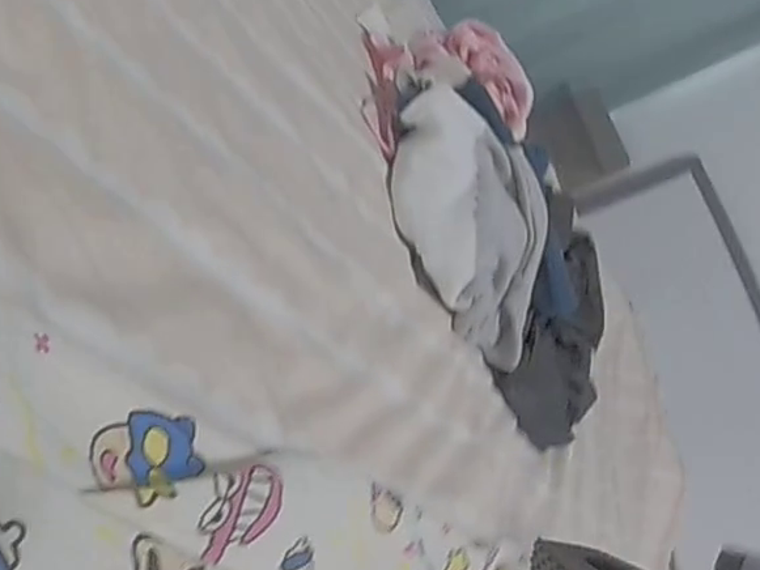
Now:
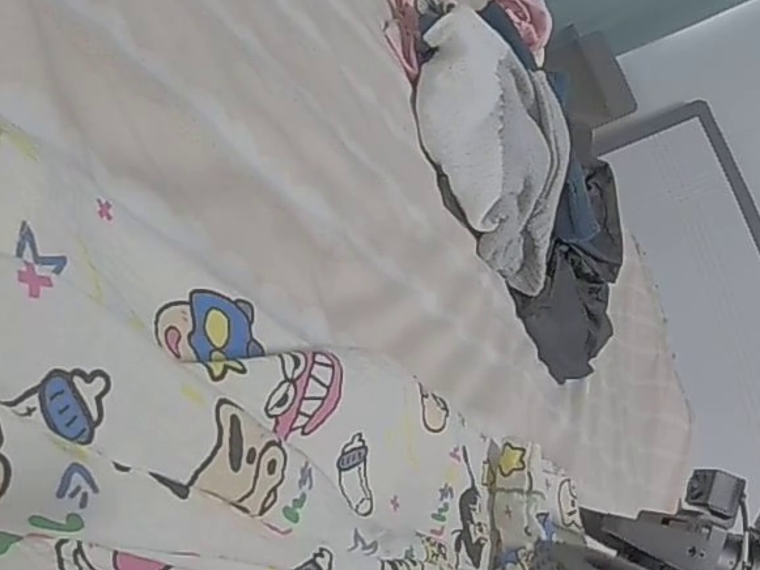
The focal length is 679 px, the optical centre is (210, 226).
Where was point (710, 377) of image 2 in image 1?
[704, 433]
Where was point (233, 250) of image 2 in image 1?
[181, 361]
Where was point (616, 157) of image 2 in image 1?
[604, 219]
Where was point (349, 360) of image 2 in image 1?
[291, 470]
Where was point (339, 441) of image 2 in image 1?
[281, 547]
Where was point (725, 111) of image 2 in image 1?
[718, 166]
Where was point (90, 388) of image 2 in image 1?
[6, 537]
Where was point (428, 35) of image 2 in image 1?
[404, 114]
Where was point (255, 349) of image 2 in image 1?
[194, 466]
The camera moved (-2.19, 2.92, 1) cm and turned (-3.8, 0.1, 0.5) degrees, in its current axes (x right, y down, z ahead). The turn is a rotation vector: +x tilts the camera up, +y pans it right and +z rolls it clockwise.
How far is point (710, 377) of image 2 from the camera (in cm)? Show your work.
In image 1: (704, 433)
Lens distortion: too large to triangulate
Depth ~ 147.4 cm
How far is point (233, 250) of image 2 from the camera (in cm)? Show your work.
In image 1: (181, 361)
Lens distortion: small
Corrected for the turn = (181, 361) rotated by (3.8, -0.1, -0.5) degrees = (181, 315)
Parallax in y = 315 - 250 = 65 px
Pixels from centre = 315 - 226 = 89 px
Depth = (focal length * move down - pixels from centre * move ahead) / parallax = (679 * 2.92 - 89 * 1) / 65 = (1982.68 - 89) / 65 = 1893.68 / 65 = 29.1 cm
